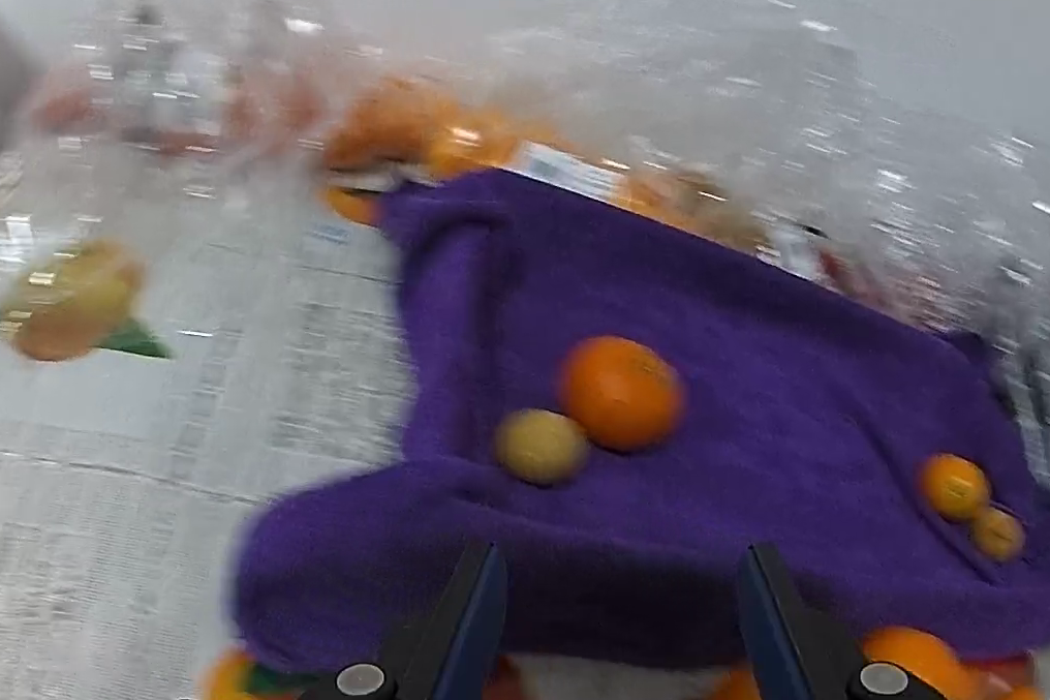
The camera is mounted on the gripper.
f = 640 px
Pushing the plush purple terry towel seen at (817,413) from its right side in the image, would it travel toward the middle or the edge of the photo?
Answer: the middle
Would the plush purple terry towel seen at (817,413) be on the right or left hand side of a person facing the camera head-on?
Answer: left
